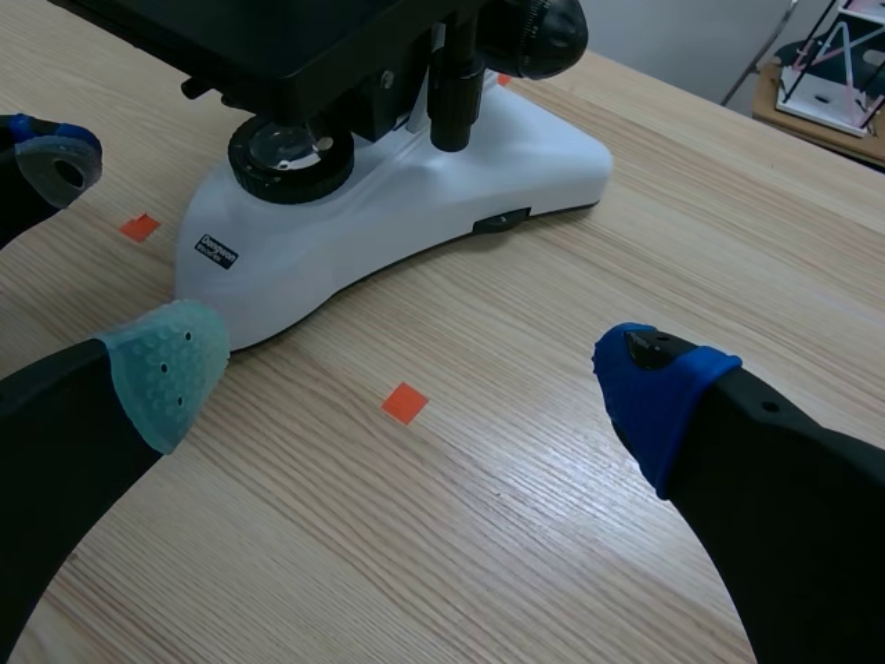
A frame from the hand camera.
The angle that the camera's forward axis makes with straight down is 31°.
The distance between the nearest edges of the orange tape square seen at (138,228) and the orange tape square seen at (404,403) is 8 inches.
